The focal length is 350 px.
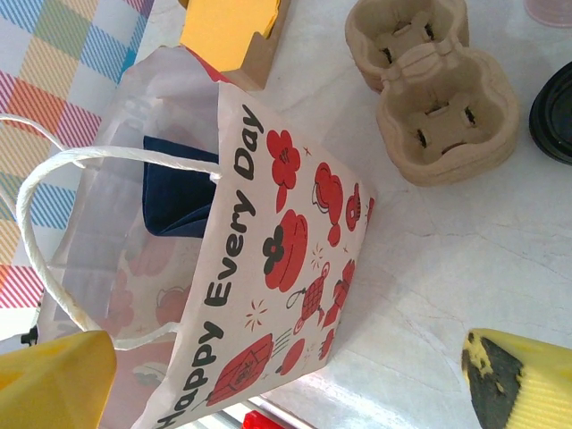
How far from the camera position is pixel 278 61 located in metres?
0.532

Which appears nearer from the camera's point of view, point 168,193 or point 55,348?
point 55,348

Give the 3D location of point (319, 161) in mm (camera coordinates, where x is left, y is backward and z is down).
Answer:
(-29, -273, -42)

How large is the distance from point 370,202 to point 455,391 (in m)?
0.200

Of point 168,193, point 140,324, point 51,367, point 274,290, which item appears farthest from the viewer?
point 140,324

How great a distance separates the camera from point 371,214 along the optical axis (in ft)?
1.329

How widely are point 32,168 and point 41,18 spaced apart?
0.285 metres

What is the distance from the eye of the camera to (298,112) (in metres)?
0.492

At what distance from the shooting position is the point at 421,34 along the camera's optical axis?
0.367 metres

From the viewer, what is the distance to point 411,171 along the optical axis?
30.5 centimetres

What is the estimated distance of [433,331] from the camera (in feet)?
1.136

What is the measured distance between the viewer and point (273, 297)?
23.6 cm

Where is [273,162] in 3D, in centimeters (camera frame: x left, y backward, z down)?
(0.5, -21.9, -3.3)

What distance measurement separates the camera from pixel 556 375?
0.215 ft

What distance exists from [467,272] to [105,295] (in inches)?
12.99

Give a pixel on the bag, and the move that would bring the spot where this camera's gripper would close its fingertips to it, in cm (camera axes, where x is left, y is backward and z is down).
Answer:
[278, 268], offset (0.4, -14.0, 0.0)

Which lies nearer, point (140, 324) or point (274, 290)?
point (274, 290)

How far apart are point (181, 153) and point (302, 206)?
104 millimetres
